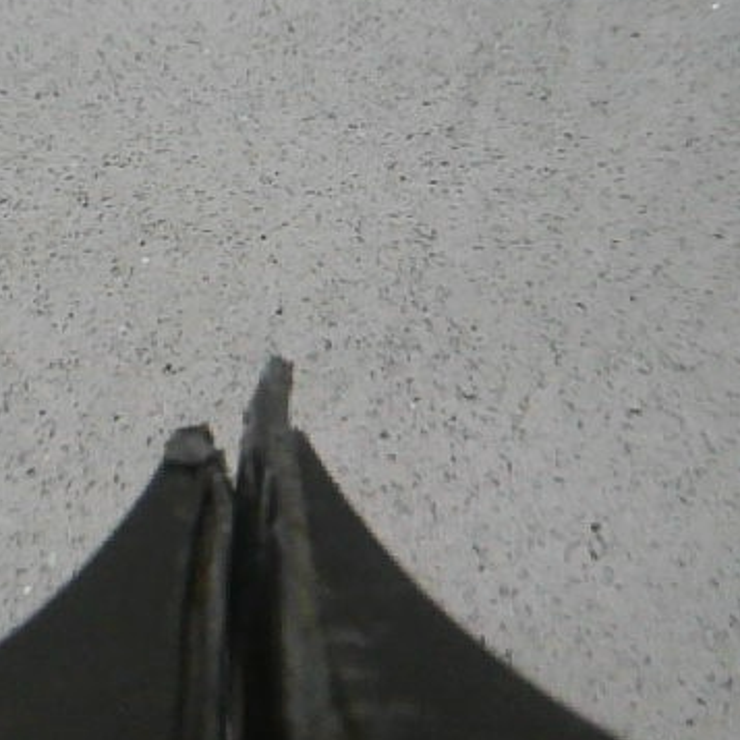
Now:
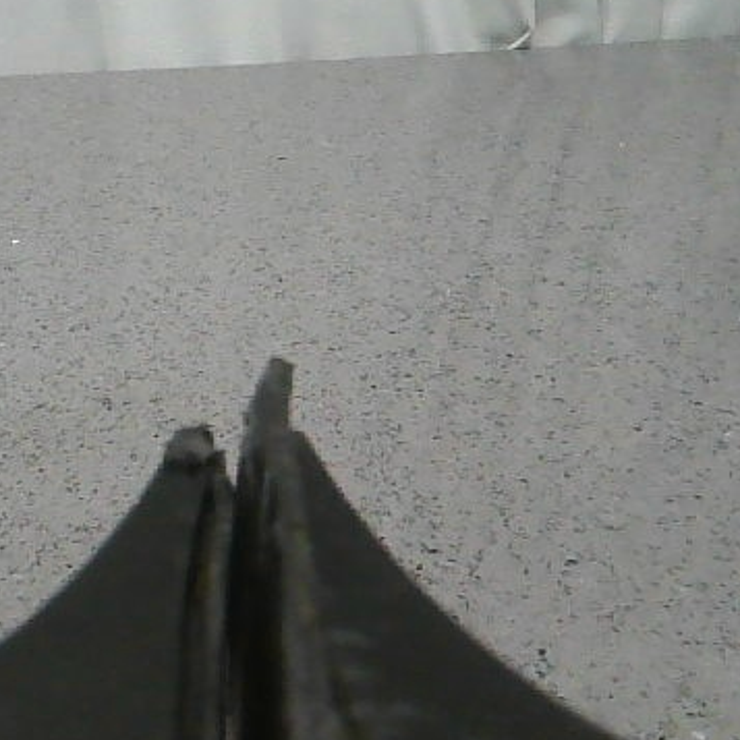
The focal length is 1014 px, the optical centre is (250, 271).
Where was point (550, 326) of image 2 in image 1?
[618, 95]
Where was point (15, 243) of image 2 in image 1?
out of view
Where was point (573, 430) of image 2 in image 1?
[641, 236]
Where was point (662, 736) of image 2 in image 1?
[732, 636]
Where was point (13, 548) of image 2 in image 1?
out of view
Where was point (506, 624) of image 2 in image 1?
[555, 491]
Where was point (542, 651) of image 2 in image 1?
[595, 526]
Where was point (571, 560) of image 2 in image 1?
[633, 409]
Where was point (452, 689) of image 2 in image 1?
on the gripper
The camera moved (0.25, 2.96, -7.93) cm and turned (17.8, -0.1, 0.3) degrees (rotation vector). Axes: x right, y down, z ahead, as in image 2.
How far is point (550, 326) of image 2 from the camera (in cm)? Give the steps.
In image 1: (618, 95)
Lens distortion: small
With the camera's turn undone = (618, 95) rotated by (-17.8, 0.1, -0.3) degrees = (618, 411)
Disparity in y = 411 - 326 = 85 px
Pixels from centre = 411 - 271 = 140 px
Depth = (focal length × move down - pixels from centre × move ahead) / disparity = (1014 × 2.96 - 140 × (-7.93)) / 85 = (3001.44 - (-1110.2)) / 85 = 4111.64 / 85 = 48.4 cm
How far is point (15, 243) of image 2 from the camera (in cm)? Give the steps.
In image 1: out of view, so can't triangulate
Estimated depth ≈ 55.9 cm
